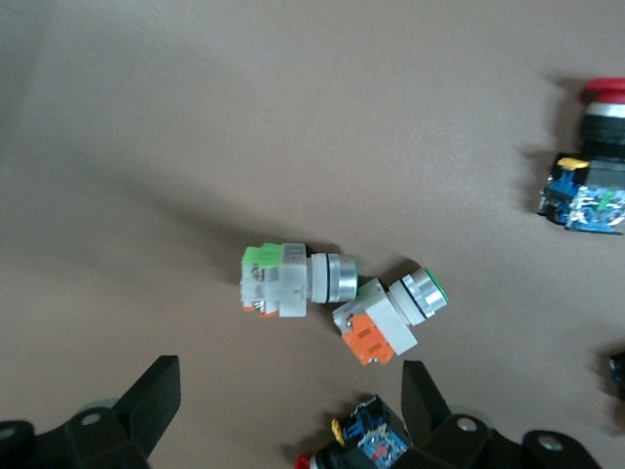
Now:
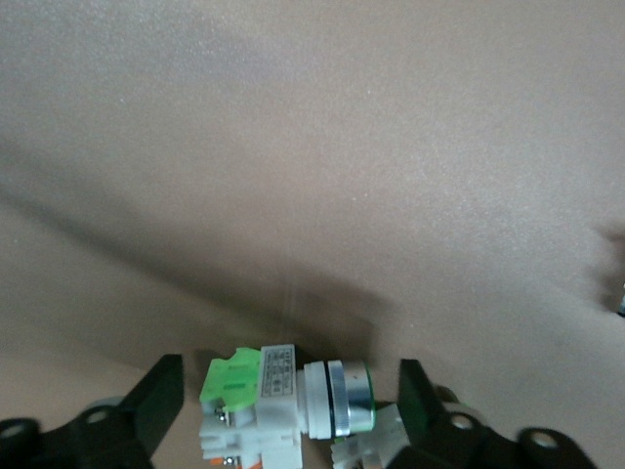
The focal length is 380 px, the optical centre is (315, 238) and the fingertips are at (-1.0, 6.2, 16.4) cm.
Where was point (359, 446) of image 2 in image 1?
[351, 305]
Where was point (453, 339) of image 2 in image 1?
[414, 237]
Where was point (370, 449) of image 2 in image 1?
[358, 305]
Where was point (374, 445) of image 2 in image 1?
[360, 302]
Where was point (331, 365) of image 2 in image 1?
[330, 256]
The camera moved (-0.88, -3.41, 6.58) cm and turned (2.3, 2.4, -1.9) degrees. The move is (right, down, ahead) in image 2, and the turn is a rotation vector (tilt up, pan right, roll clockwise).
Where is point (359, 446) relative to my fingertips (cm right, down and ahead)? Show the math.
Match in image 1: (351, 305)
Lens distortion: small
Without the rotation = (351, 305) rotated by (-2.3, -2.4, 1.9) degrees = (333, 322)
Parallax in y = 322 - 446 = -124 px
Pixels from centre = 322 - 238 = 84 px
Depth = (focal length · move down - pixels from centre · move ahead) / parallax = (380 · (-3.41) - 84 · 6.58) / (-124) = (-1295.8 - 552.72) / (-124) = -1848.52 / (-124) = 14.9 cm
Right of the camera = (x - centre x) · depth / focal length = (359 - 315) · 14.9 / 380 = 1.7 cm
Down from the camera = (y - centre y) · depth / focal length = (446 - 238) · 14.9 / 380 = 8.2 cm
From the fingertips = (right, down, depth) - fingertips = (1.7, 8.2, 14.9) - (-1.0, 6.2, 16.4) = (2.7, 2.0, -1.5) cm
If I closed now, would that point be between the fingertips? no
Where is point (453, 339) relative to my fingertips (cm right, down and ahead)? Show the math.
Match in image 1: (414, 237)
Lens distortion: small
Without the rotation = (414, 237) rotated by (-2.3, -2.4, 1.9) degrees = (397, 255)
Parallax in y = 255 - 339 = -84 px
Pixels from centre = 255 - 238 = 17 px
Depth = (focal length · move down - pixels from centre · move ahead) / parallax = (380 · (-3.41) - 17 · 6.58) / (-84) = (-1295.8 - 111.86) / (-84) = -1407.66 / (-84) = 16.8 cm
Right of the camera = (x - centre x) · depth / focal length = (453 - 315) · 16.8 / 380 = 6.1 cm
Down from the camera = (y - centre y) · depth / focal length = (339 - 238) · 16.8 / 380 = 4.5 cm
From the fingertips = (right, down, depth) - fingertips = (6.1, 4.5, 16.8) - (-1.0, 6.2, 16.4) = (7.1, -1.7, 0.4) cm
If I closed now, would that point be between the fingertips? no
